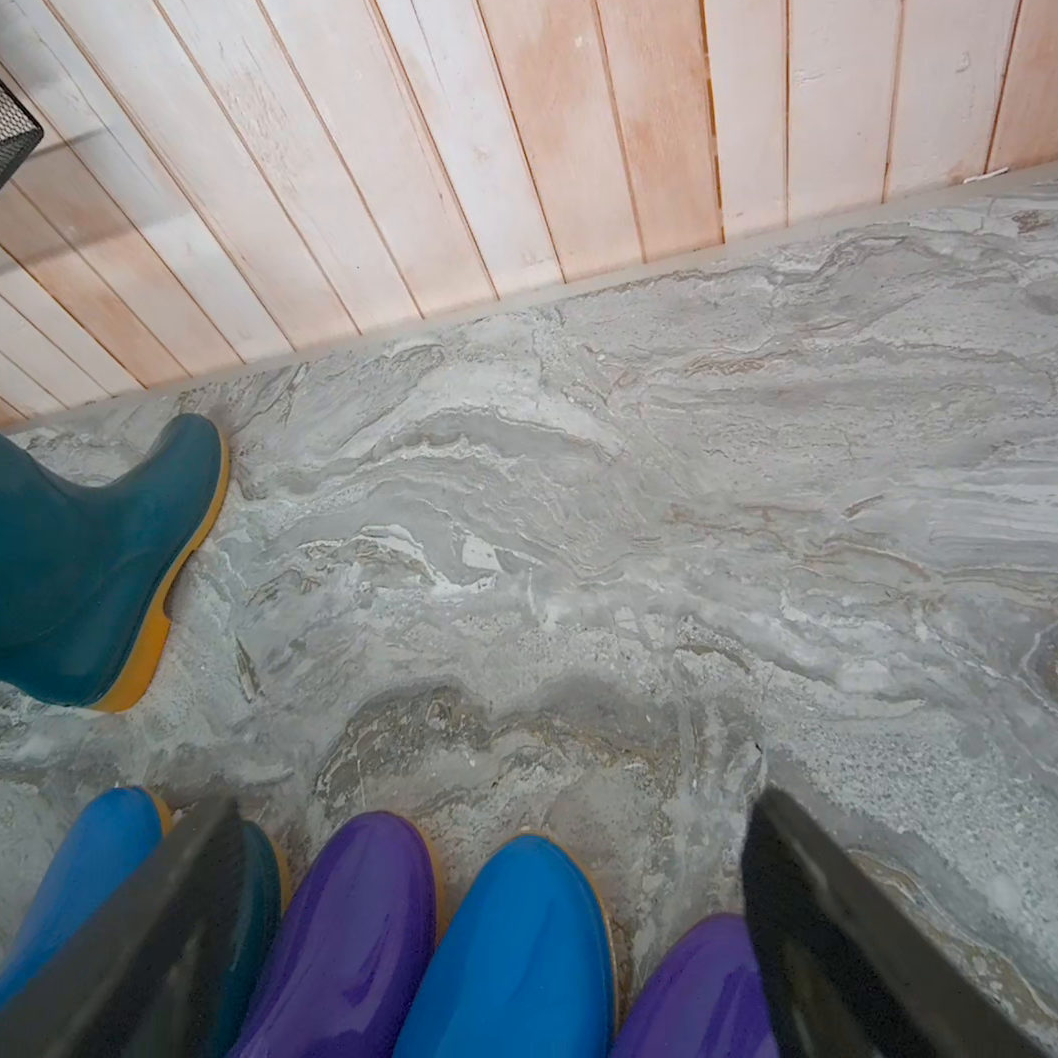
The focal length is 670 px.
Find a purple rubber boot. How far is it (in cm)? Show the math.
Position in the image: (353, 947)
Edge pixels: (282, 924), (420, 979)
Size in pixels = √((420 - 282)² + (979 - 924)²) = 149 px
Real size ≈ 7.3 cm
Distance from the camera = focal length · real size / size in pixels = 670 · 7.3 / 149 = 32.8 cm
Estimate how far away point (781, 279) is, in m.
0.489
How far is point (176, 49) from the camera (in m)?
0.478
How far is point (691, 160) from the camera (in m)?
0.506
